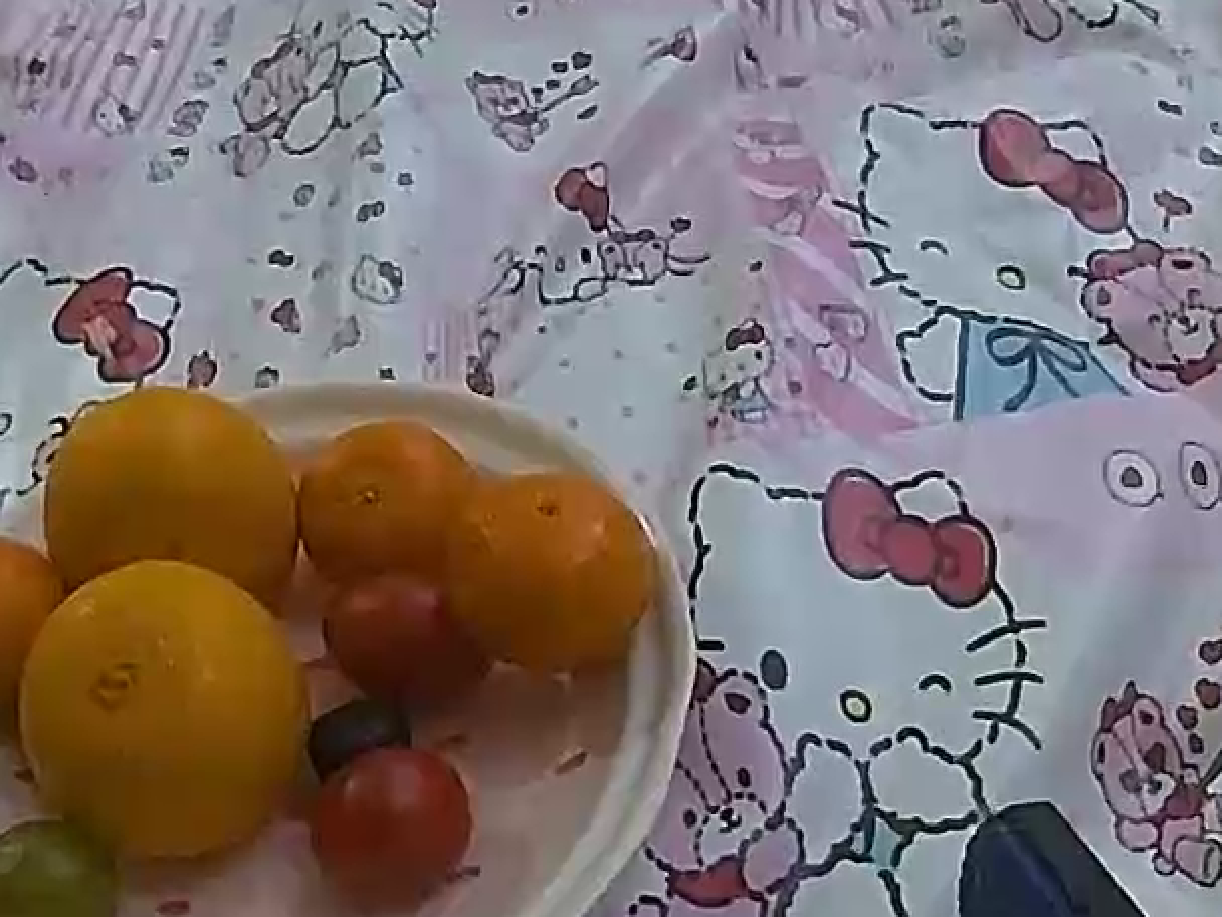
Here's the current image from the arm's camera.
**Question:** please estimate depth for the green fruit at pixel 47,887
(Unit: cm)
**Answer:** ~23.7 cm

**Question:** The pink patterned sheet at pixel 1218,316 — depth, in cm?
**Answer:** ~29.6 cm

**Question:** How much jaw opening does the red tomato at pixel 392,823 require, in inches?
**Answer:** ~1.3 in

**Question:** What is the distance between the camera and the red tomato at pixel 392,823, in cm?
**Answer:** ~23.9 cm

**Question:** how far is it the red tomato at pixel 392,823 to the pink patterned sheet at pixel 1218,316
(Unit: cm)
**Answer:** ~25.6 cm

